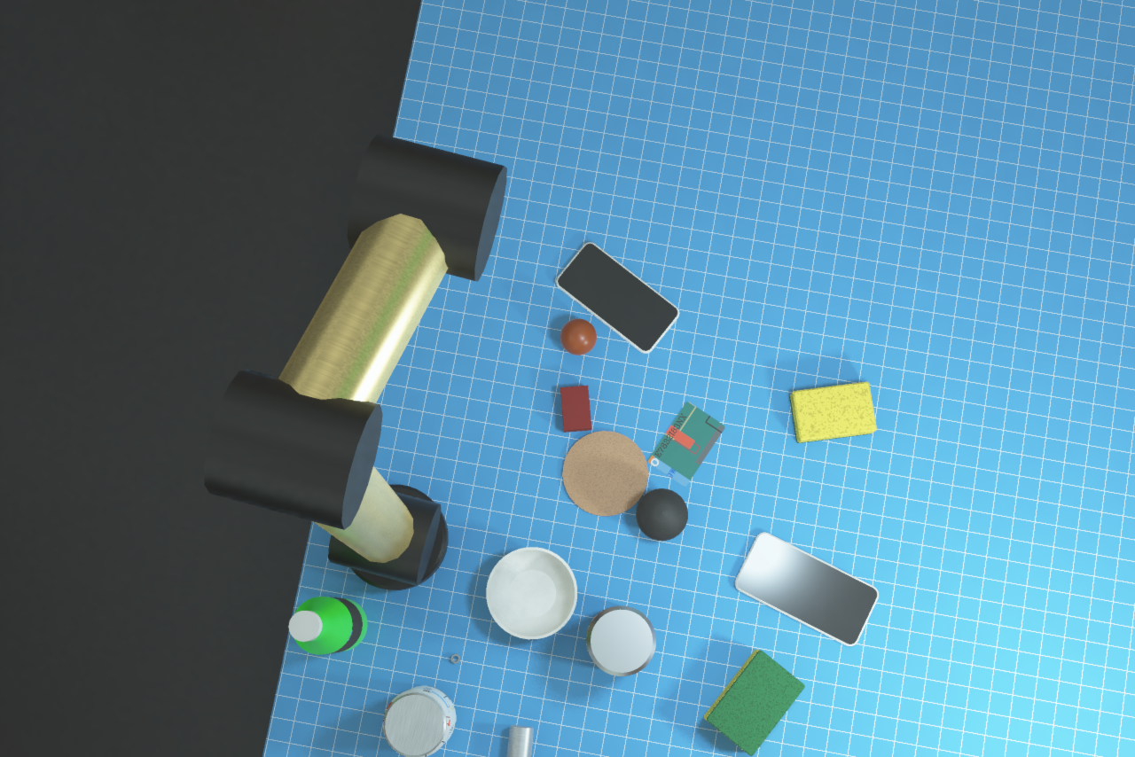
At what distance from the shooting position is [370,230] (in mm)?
1049

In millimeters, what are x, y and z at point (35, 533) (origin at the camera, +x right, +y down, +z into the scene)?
(-845, 246, 2287)

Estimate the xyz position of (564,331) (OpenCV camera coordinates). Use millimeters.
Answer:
(-4, -54, 1659)

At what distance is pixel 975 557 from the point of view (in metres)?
1.65

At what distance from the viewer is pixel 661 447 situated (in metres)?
1.67

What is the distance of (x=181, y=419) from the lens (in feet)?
7.60

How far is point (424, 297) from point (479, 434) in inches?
25.18

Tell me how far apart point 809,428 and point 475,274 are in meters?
0.68

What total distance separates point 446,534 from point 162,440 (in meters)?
0.86

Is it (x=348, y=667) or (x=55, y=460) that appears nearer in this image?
(x=348, y=667)

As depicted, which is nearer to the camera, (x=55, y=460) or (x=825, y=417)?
(x=825, y=417)

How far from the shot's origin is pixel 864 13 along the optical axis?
1.76 meters

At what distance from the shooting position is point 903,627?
1.64m

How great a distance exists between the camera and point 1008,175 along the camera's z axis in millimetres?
1724

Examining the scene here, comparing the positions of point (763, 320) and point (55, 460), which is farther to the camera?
point (55, 460)

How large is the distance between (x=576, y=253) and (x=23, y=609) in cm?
115.5

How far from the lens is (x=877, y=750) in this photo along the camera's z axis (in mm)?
1615
